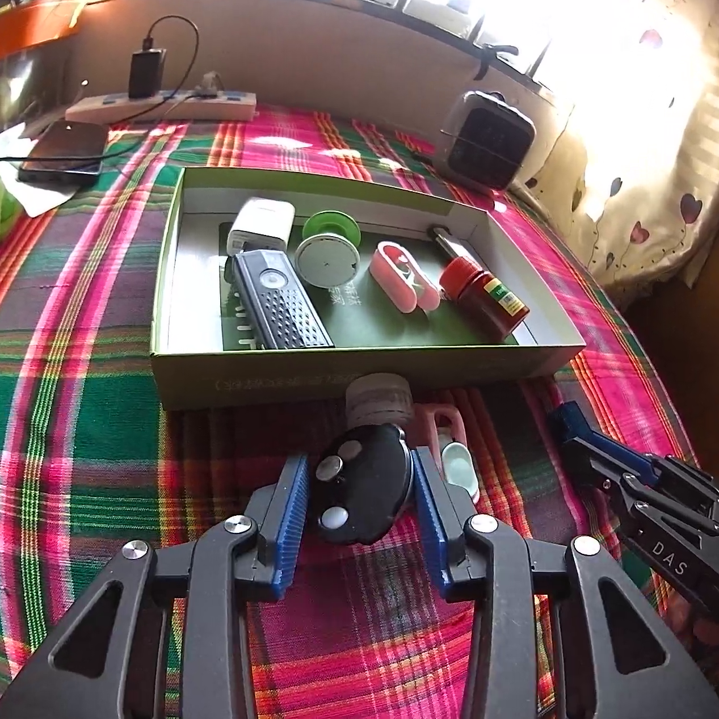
- the pink clip at x=396, y=272 length estimate: 49 mm
- front-most of the green cardboard box at x=207, y=358, the red bottle at x=482, y=297: The green cardboard box
- more distant of the phone at x=280, y=310 / the white adapter at x=264, y=223: The white adapter
- lens-to-pink clip at x=396, y=272 distance: 194 mm
